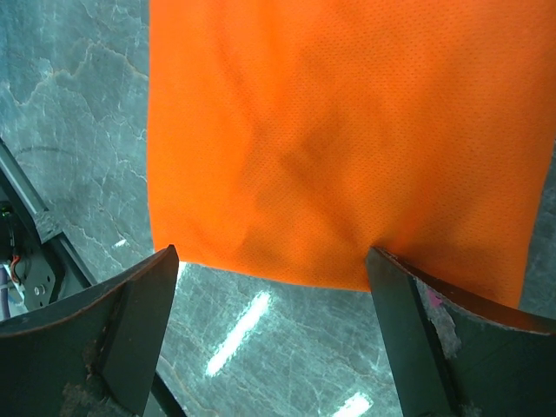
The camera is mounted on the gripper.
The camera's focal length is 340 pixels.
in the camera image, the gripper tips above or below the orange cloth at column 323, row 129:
below
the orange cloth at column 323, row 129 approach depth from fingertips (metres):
0.03
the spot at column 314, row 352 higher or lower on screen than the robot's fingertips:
lower
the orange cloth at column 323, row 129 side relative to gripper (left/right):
right
